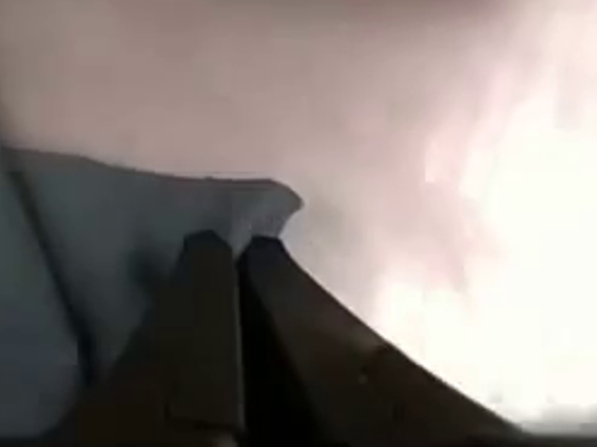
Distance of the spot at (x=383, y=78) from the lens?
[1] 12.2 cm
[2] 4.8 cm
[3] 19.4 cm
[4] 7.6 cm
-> 1
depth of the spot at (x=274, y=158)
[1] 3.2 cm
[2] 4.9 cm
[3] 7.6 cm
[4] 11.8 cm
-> 4
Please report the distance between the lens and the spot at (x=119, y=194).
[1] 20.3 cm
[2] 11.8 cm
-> 2
